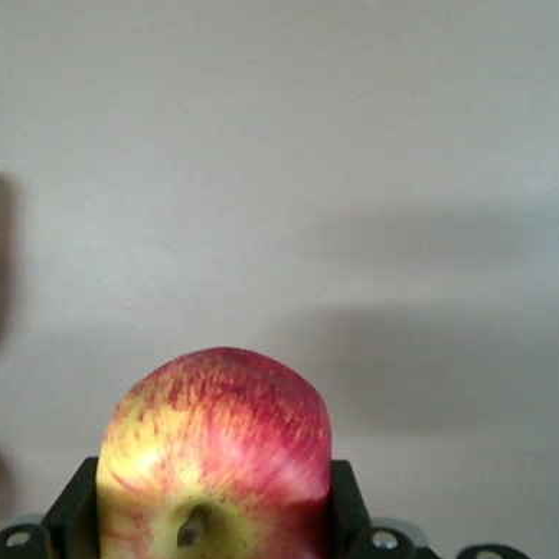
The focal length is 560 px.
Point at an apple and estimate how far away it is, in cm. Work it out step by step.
Location: (212, 474)
Edges: (97, 489), (329, 489)
Apparent size = 329 − 97 = 232 px
Actual size ≈ 5.7 cm
Distance from the camera = focal length × actual size ÷ apparent size = 560 × 5.7 ÷ 232 = 13.8 cm
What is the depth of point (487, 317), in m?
0.30
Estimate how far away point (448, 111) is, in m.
0.30
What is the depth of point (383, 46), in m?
0.30
